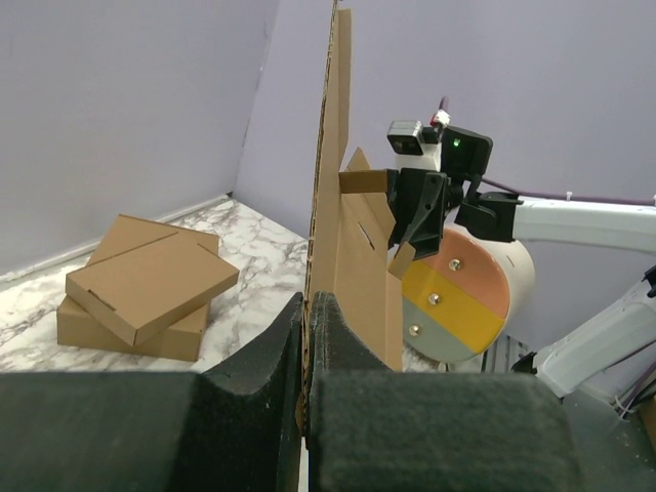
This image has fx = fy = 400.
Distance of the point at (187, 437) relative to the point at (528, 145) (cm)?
roughly 86.2 centimeters
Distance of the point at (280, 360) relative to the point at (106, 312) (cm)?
roughly 50.2 centimeters
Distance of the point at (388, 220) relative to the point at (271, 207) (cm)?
roughly 64.4 centimeters
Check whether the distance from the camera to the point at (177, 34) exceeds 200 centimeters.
no
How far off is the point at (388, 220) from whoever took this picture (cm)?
roughly 47.4 centimeters
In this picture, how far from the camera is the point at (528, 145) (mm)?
roughly 769 millimeters
